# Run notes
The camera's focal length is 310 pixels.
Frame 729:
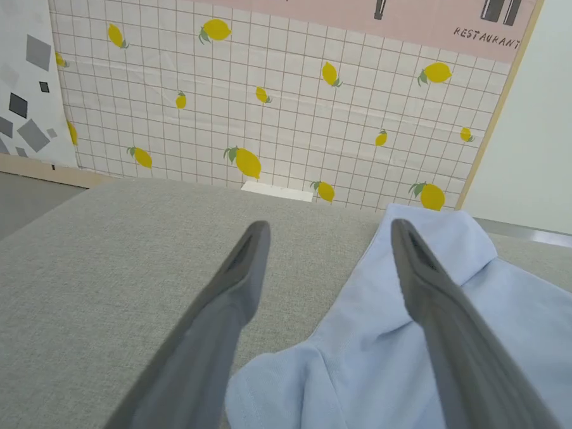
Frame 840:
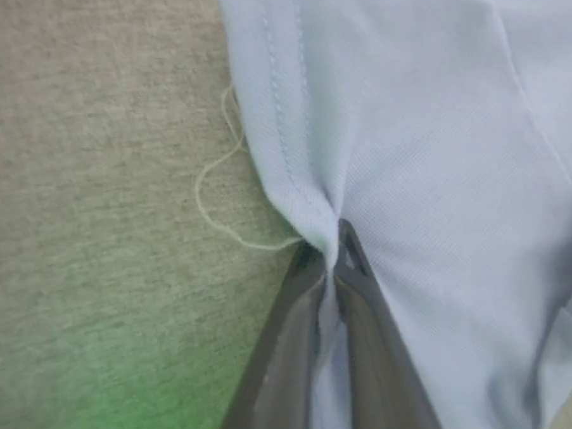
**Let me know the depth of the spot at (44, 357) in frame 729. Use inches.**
8.8

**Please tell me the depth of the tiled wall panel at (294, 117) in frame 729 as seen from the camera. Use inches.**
34.9

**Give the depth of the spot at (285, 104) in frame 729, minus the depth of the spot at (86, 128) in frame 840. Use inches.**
31.6

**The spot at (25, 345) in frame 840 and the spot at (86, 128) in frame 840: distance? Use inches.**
1.9

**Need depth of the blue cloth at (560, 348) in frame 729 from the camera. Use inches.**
9.8

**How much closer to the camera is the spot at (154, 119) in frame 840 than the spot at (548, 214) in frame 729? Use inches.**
39.1

